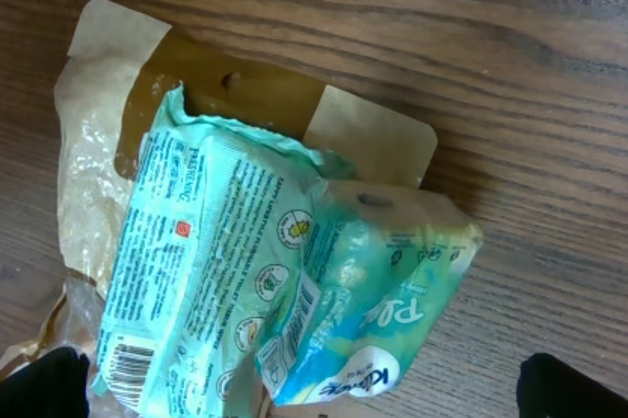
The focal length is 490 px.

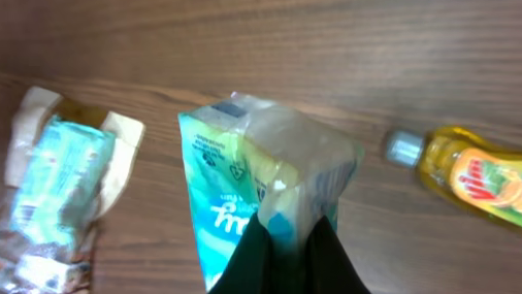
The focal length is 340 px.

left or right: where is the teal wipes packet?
left
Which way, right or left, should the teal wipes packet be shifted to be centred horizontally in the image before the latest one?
right
